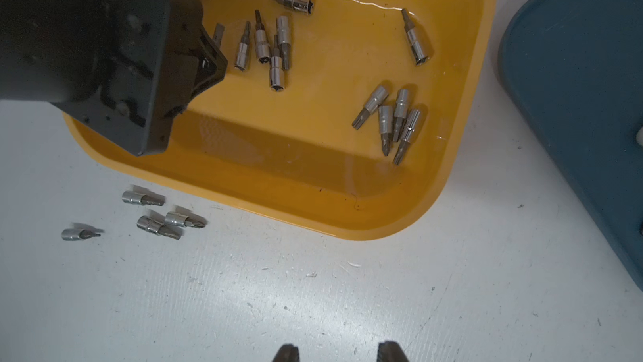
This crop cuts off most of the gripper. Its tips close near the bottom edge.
Please estimate how far the blue tray @ (592, 49) lies ahead of the gripper tips along its pointing axis.
(A) 28.4 centimeters
(B) 14.3 centimeters
-> B
how much to nudge the hand left or right for the blue tray @ (592, 49)
(A) 18.5 centimeters right
(B) 18.5 centimeters left
-> A
